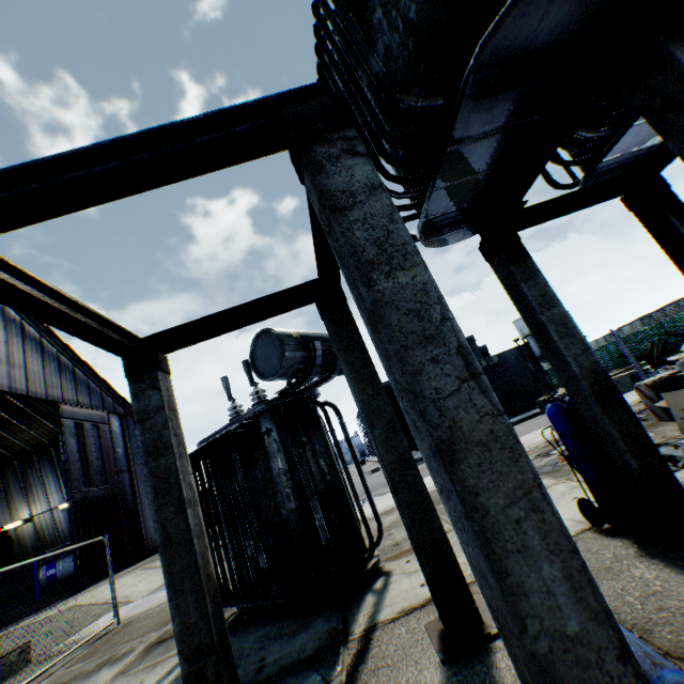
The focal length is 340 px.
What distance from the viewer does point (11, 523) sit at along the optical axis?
1078 inches

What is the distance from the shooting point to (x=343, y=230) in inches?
62.7

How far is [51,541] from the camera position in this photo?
90.1 ft

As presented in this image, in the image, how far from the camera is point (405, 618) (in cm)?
355

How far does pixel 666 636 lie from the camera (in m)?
2.12

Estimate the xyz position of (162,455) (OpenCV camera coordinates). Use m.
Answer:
(-1.73, 1.10, 3.31)

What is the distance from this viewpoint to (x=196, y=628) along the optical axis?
286 cm

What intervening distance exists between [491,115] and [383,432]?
2.95 metres

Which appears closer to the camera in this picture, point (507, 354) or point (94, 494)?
point (94, 494)

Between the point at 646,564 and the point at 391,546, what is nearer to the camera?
the point at 646,564

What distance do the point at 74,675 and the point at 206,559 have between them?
237 inches

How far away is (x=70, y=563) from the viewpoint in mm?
24016

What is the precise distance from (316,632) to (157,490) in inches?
103

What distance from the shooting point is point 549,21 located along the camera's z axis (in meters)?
2.29

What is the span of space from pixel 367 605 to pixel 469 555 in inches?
147

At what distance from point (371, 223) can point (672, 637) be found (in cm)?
307

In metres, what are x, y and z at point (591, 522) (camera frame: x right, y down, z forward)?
(2.82, 2.03, 3.86)

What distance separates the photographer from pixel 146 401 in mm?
3480

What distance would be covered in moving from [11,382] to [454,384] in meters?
25.0

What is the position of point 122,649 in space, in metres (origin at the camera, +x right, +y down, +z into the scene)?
(-4.19, 5.87, 6.53)

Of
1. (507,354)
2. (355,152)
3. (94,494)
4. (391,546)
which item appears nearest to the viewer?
(355,152)

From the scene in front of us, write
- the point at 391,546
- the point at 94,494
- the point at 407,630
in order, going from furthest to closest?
1. the point at 94,494
2. the point at 391,546
3. the point at 407,630

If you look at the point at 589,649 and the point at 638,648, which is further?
the point at 638,648
